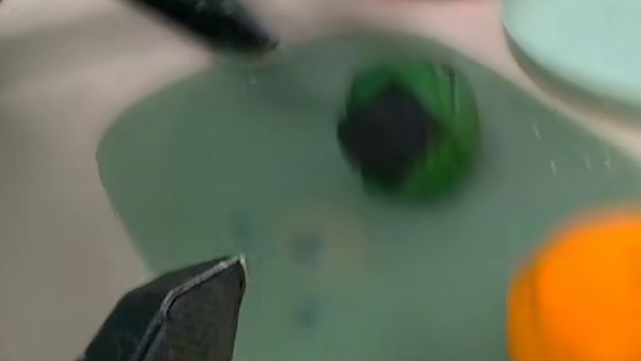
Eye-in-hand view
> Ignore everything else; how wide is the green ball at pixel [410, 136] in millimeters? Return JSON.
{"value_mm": 58}
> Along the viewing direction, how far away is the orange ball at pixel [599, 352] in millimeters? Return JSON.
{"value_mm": 155}
